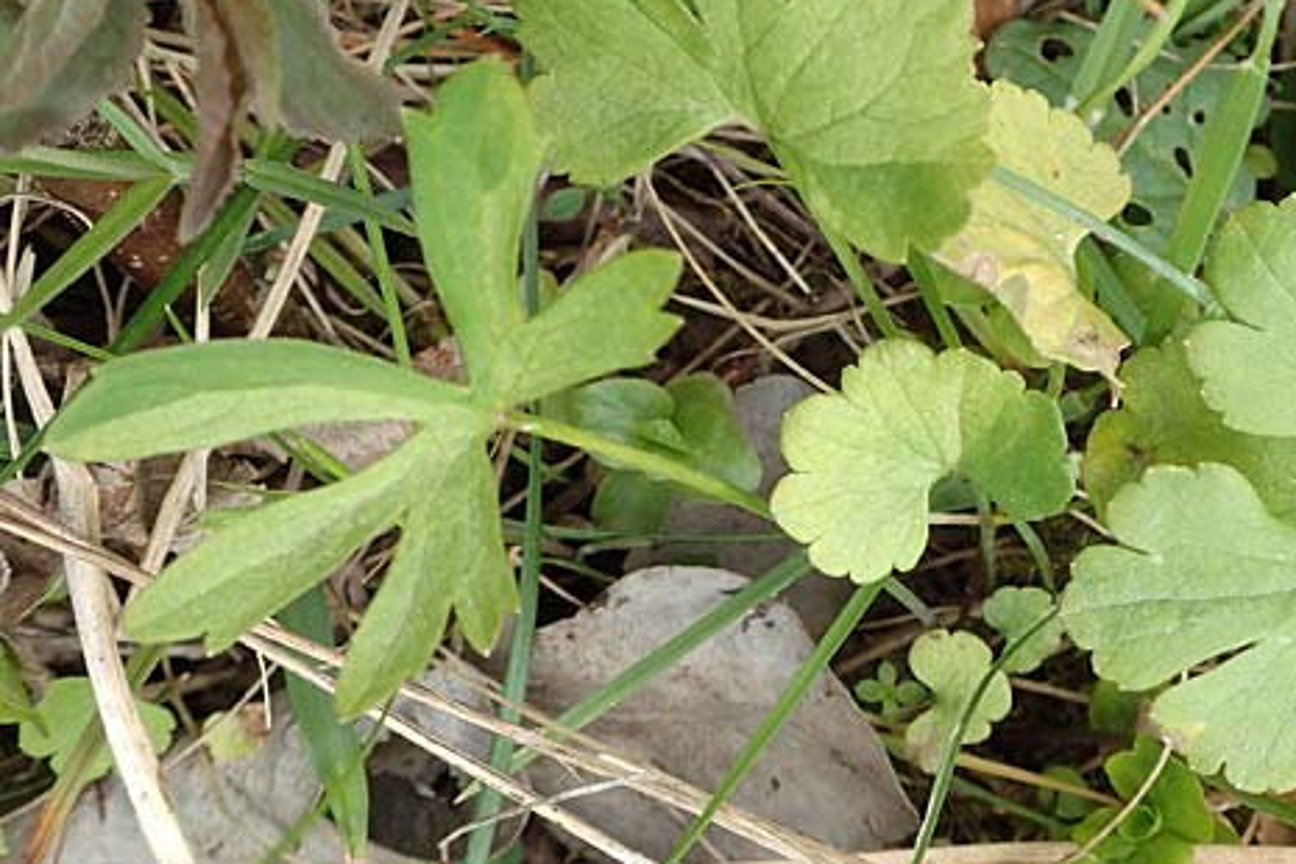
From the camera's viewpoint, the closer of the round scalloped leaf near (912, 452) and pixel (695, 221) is the round scalloped leaf near (912, 452).
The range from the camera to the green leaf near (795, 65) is 0.222 metres.
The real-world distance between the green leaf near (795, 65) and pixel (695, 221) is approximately 0.060 metres.
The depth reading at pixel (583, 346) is 0.214 metres.
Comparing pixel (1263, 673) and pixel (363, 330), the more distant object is pixel (363, 330).
